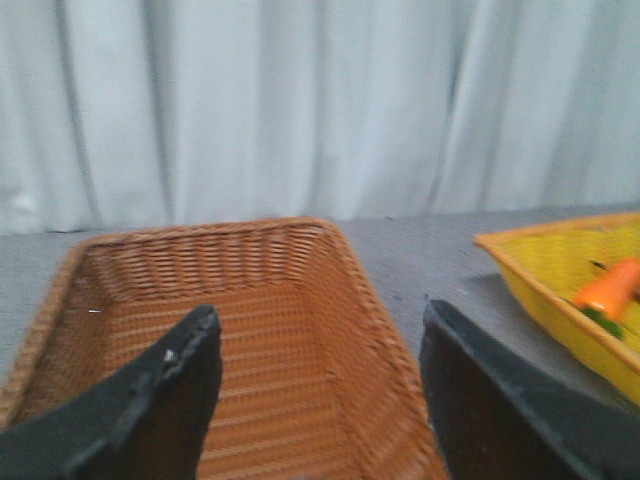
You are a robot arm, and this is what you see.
fingers to the brown wicker basket at <323, 400> how far
(Unit: inches) Roughly is fine. Use a full sentence.
The distance from the fingertips to the brown wicker basket at <323, 400> is 10 in.
